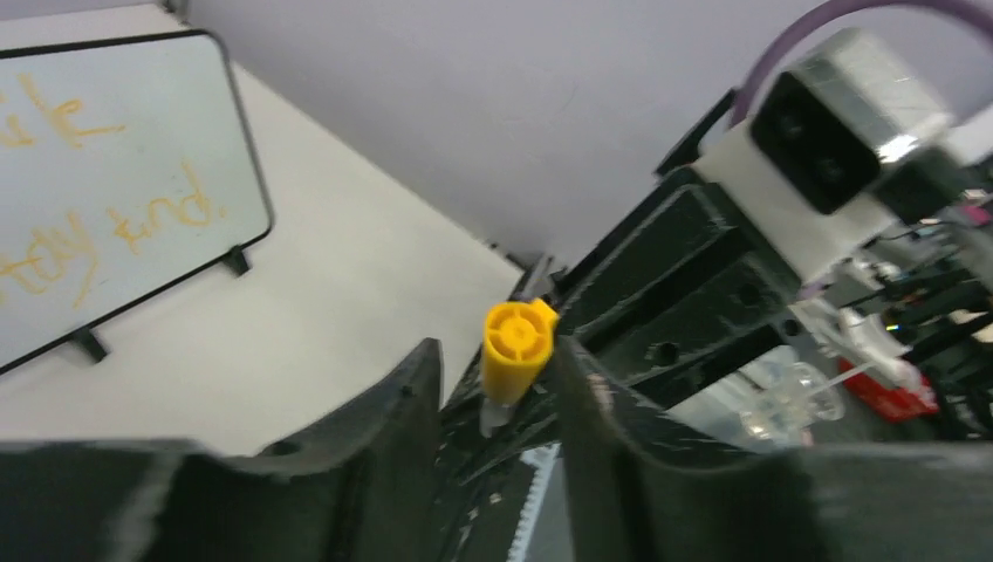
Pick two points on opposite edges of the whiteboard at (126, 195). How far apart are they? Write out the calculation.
True size ≈ 21.8 cm
Endpoints: (109, 40), (138, 303)
Apparent size = √((138 − 109)² + (303 − 40)²) = 265 px
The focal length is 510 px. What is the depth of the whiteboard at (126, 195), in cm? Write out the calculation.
Distance from the camera = focal length × true size ÷ apparent size = 510 × 21.8 ÷ 265 = 42.0 cm
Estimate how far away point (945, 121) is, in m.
0.133
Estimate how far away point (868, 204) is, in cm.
16.0
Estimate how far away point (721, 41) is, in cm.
60.8
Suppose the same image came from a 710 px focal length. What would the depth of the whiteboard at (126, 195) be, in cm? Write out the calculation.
Distance from the camera = focal length × true size ÷ apparent size = 710 × 21.8 ÷ 265 = 58.4 cm
